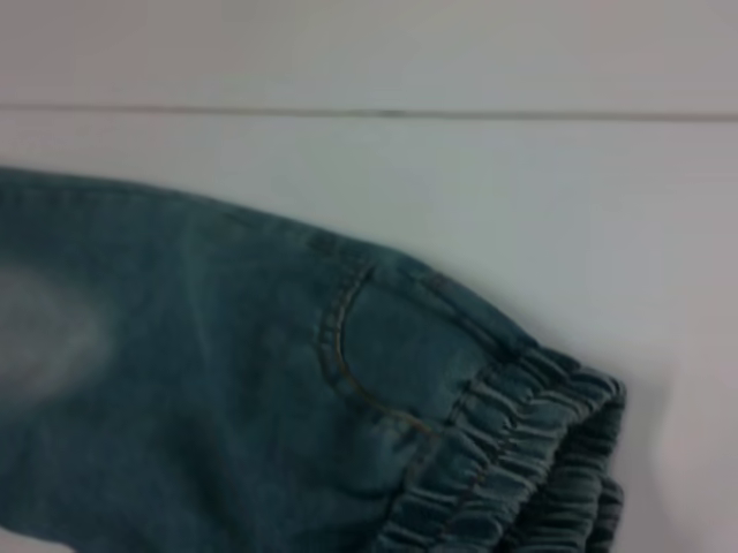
Q: distance from camera to the back pocket at 392,358?
A: Estimated at 311 mm.
Q: Could you tell me how far apart the point at 484,138 and the back pocket at 392,358 really are?
A: Roughly 136 mm in a straight line.
Q: How far from the camera would you say the point at 210,431 is?
A: It's roughly 334 mm from the lens.
Q: How much is the distance from the point at 210,431 to the point at 159,290?
A: They're about 97 mm apart.
Q: Estimate depth: the point at 191,218.
A: Approximately 407 mm.
